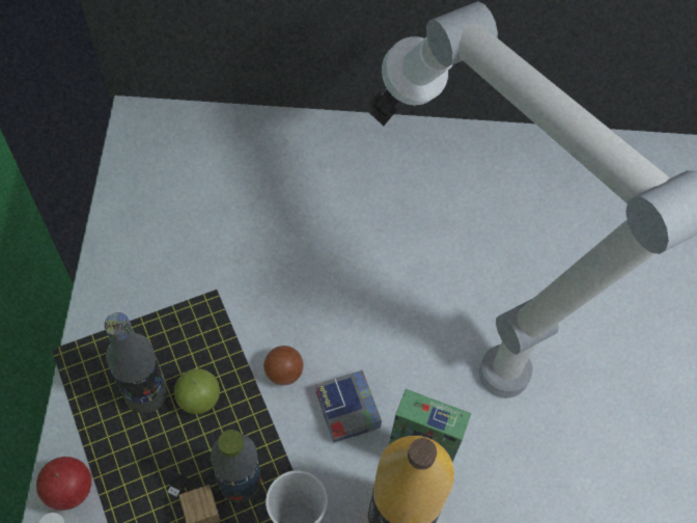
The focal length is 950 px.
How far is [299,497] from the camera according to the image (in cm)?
126.0

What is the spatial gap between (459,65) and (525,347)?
1.666 feet

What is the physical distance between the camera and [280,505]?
1249mm

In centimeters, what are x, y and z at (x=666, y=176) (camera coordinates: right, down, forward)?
(28.7, -7.6, 85.0)

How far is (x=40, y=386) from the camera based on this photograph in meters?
2.08

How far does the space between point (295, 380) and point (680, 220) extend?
0.67 meters

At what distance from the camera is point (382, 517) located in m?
1.14

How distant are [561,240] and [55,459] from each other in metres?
0.82

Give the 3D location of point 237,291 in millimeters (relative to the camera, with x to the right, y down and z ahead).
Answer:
(-168, 45, 1440)

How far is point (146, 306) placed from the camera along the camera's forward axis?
4.668 ft

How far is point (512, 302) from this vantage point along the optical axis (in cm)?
144.7

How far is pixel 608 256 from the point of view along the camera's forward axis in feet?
3.07

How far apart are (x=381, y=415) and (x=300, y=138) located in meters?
0.50

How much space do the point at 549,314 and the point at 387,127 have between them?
58.8cm

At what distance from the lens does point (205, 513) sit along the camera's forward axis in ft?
4.06

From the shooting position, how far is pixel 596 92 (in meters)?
1.53

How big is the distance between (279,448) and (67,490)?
28.2 cm

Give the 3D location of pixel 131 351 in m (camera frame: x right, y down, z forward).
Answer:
(-0.271, 0.112, 1.196)
